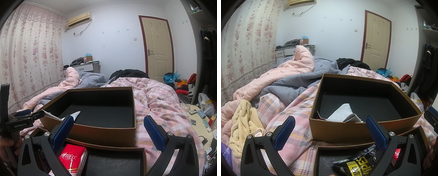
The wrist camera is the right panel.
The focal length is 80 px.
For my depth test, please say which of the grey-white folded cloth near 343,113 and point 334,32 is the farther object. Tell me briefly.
Probably point 334,32.
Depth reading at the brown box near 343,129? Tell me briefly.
It's 5.2 in away.
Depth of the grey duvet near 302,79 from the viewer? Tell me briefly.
Somewhere near 14.2 in.
